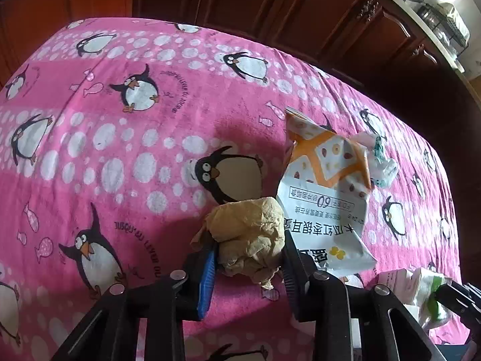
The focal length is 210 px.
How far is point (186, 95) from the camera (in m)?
0.161
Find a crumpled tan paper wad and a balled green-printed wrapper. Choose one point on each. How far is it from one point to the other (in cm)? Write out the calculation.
Crumpled tan paper wad: at (248, 237), depth ≈ 10.2 cm
Balled green-printed wrapper: at (382, 163), depth ≈ 16.3 cm
Difference across the image ≈ 13.4 cm
Depth difference = 16.3 − 10.2 = 6.1 cm
Straight-line distance = √(difference across the image² + depth difference²) = √(13.4² + 6.1²) = 14.7 cm
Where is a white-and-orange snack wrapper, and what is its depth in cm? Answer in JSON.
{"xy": [325, 183], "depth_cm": 14.2}
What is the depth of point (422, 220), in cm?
22.0
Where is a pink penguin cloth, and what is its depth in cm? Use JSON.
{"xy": [101, 136], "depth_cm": 12.4}
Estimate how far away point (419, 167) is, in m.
0.263
